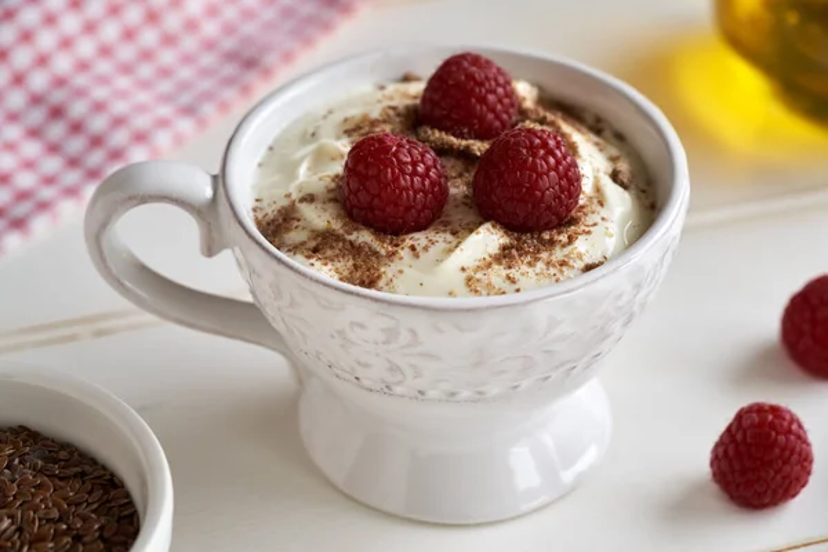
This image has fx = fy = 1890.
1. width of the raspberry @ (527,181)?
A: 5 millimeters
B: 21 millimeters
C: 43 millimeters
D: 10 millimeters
B
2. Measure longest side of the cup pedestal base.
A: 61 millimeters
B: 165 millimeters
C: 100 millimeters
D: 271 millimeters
A
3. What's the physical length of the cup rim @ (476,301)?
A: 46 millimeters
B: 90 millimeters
B
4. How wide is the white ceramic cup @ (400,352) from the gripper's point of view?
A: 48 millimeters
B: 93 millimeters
B
